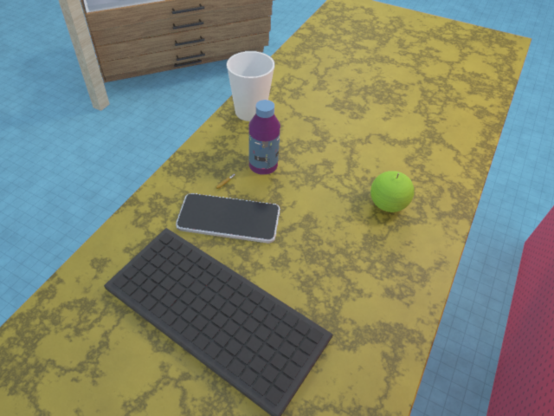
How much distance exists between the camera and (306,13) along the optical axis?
2605 millimetres

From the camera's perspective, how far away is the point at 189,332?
0.58 meters

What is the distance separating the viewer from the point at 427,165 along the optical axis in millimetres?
836

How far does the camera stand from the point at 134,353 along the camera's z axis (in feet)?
1.90

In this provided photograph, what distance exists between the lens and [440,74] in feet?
3.37

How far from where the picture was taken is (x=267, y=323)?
599mm

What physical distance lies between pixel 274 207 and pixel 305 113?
267mm

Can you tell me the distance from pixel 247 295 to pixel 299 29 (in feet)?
2.54

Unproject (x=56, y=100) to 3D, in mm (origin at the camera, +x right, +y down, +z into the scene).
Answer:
(-1008, -489, 1995)

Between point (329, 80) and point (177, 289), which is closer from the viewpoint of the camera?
point (177, 289)

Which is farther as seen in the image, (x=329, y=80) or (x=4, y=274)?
(x=4, y=274)

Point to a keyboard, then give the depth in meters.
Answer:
[222, 320], 0.598 meters

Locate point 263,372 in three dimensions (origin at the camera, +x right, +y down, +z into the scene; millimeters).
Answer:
(-17, 203, 556)

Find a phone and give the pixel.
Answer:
(228,217)

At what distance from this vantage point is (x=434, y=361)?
1297 millimetres

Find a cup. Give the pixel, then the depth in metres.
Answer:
[249, 86], 0.823 metres

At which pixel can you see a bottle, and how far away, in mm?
[264, 139], 739 mm

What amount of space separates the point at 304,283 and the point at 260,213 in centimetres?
14.1

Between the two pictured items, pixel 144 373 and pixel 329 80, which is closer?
pixel 144 373

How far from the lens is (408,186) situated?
71.9 centimetres

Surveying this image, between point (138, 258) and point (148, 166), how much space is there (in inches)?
45.62
